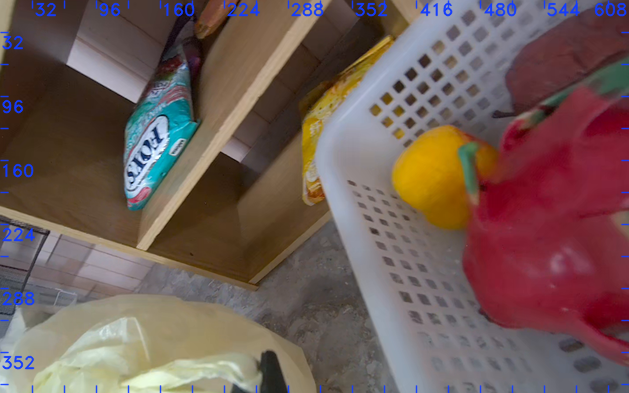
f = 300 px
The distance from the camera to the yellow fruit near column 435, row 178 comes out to 214 mm.
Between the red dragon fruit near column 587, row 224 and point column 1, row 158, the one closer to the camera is the red dragon fruit near column 587, row 224.
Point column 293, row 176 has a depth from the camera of 398 mm.
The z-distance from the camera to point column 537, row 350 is 199 mm.
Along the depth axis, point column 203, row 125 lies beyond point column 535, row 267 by 115 mm.
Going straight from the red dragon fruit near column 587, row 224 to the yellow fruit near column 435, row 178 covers 85 mm.
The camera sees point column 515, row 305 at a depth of 159 mm.
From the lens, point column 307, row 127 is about 376 mm away.
